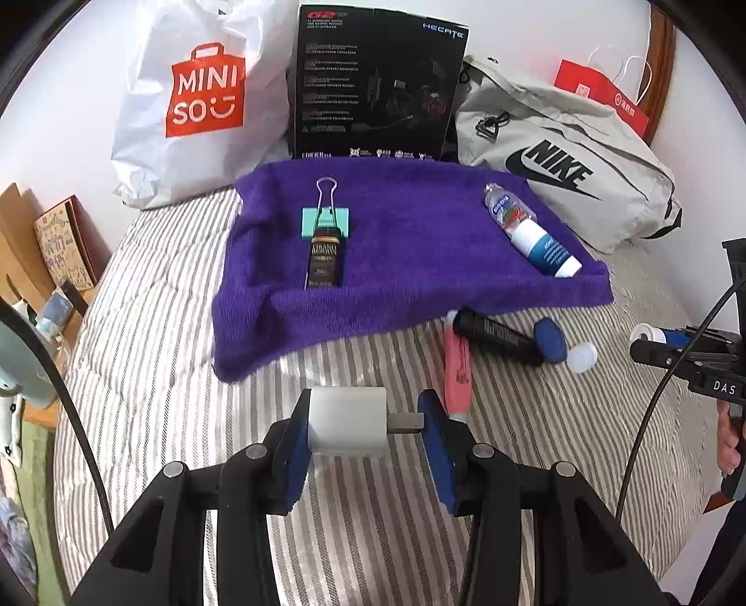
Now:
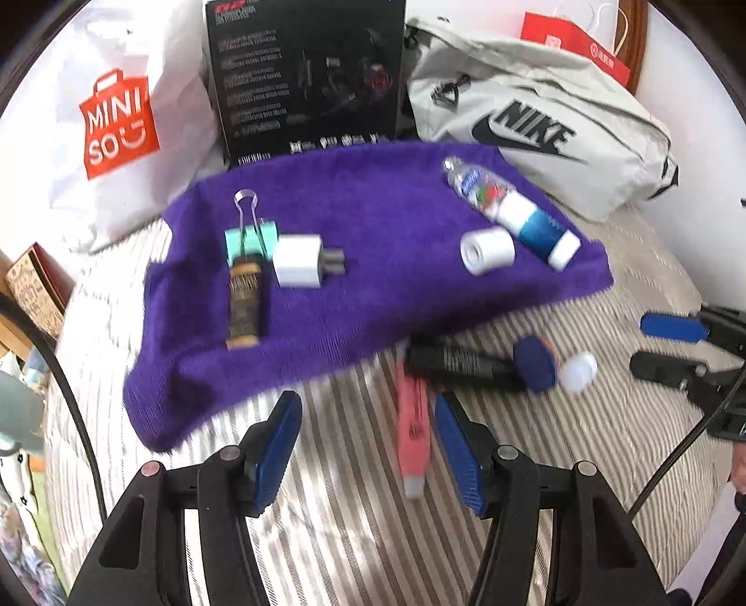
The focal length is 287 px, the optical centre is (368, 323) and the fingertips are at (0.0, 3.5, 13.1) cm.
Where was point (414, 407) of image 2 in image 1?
[460, 360]
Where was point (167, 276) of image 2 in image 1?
[253, 230]
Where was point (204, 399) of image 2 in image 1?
[280, 336]
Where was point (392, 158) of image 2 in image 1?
[440, 174]
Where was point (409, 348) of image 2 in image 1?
[458, 314]
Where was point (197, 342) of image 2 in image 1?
[280, 285]
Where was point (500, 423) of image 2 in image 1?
[521, 385]
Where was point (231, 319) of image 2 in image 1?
[310, 274]
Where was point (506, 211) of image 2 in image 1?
[520, 233]
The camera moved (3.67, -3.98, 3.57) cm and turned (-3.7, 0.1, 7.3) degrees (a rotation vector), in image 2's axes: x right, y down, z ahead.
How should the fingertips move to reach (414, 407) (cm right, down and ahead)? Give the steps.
Same point in image 1: (460, 360)
Lens distortion: small
Without the rotation = (460, 360) rotated by (3.7, -0.1, -7.3) degrees = (462, 329)
Parallax in y = 329 − 407 = -78 px
Pixels from centre = 329 − 323 = 6 px
Depth = (focal length × move down − pixels from centre × move ahead) ÷ parallax = (287 × (-3.98) − 6 × 3.57) ÷ (-78) = (-1142.26 − 21.42) ÷ (-78) = -1163.68 ÷ (-78) = 14.9 cm
Right of the camera ≈ 2.5 cm
Down from the camera ≈ 4.6 cm
Offset = (right, down, depth) − fingertips = (2.5, 4.6, 14.9) − (0.0, 3.5, 13.1) = (2.5, 1.1, 1.8) cm
If I closed now, would that point be between the fingertips? maybe
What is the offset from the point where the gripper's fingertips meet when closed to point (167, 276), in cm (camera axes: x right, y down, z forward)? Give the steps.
Same point in image 1: (253, 230)
Lens distortion: too large to triangulate
Depth ≈ 15.2 cm
Right of the camera ≈ -13.1 cm
Down from the camera ≈ -3.1 cm
Offset = (right, down, depth) − fingertips = (-13.1, -3.1, 15.2) − (0.0, 3.5, 13.1) = (-13.1, -6.6, 2.1) cm
If I closed now, would that point be between the fingertips? no
